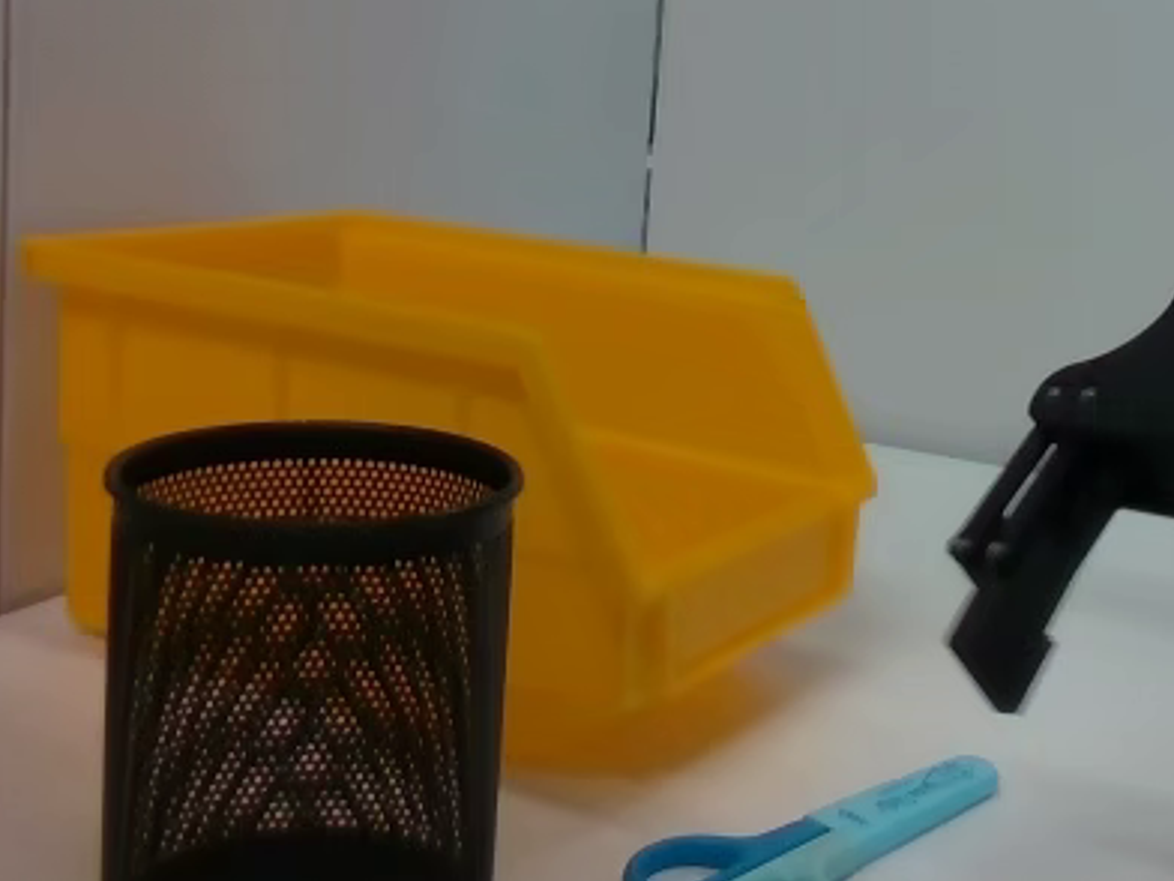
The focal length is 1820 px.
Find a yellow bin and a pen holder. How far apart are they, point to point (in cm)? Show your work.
Yellow bin: pixel (663, 394), depth: about 59.4 cm
Pen holder: pixel (309, 567), depth: about 34.1 cm
Offset in the image plane: about 5.1 cm
Depth offset = 59.4 - 34.1 = 25.3 cm
Total distance = sqrt(offset in the image plane^2 + depth offset^2) = sqrt(5.1^2 + 25.3^2) = 25.8 cm
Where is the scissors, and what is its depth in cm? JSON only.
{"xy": [801, 858], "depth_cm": 43.5}
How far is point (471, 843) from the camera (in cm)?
37.6
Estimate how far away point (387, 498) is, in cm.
41.6
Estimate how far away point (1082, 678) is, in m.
0.592
